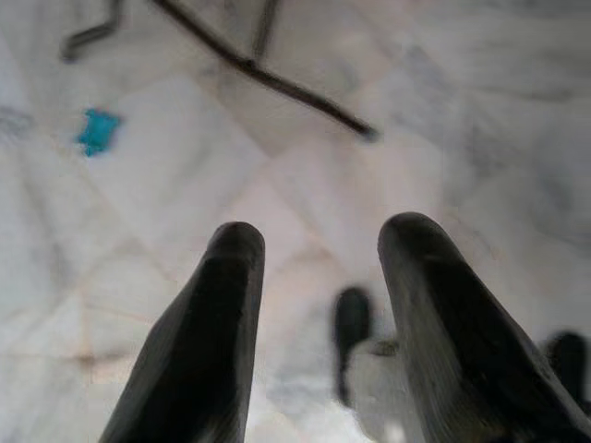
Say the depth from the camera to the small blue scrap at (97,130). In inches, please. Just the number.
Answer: 28.9
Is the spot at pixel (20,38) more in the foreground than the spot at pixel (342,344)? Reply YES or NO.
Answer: NO
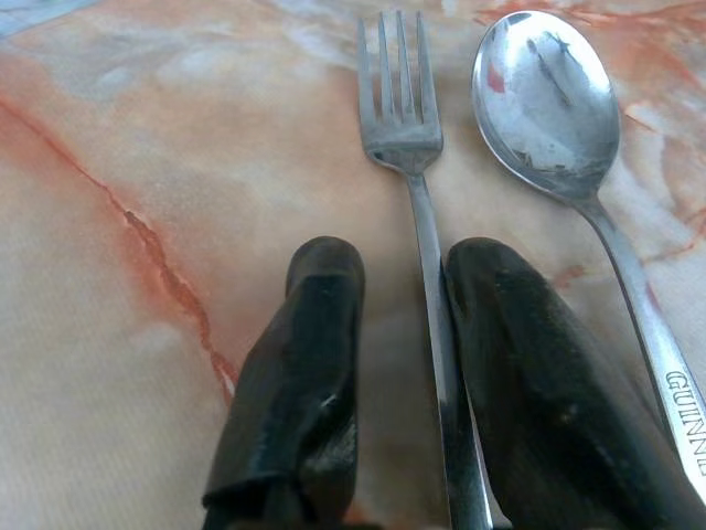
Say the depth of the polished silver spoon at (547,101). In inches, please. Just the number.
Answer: 5.1
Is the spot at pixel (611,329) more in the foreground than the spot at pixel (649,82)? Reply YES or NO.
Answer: YES
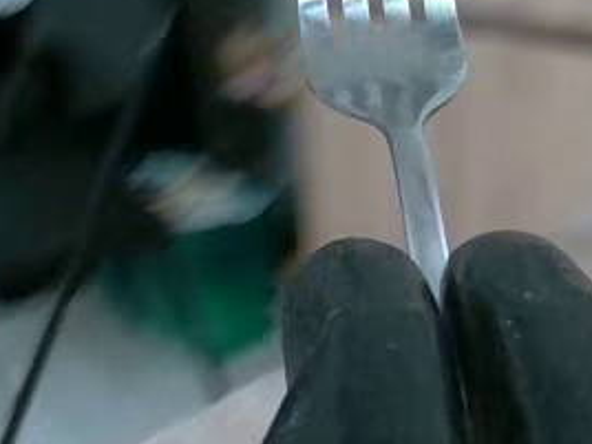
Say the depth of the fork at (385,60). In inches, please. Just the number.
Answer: 4.8
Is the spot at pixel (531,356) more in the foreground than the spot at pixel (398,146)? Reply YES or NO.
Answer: YES
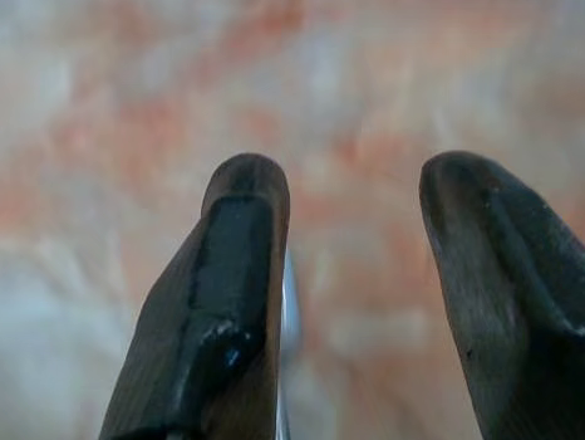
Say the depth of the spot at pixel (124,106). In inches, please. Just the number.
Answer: 10.0
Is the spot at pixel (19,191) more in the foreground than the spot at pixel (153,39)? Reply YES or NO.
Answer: YES
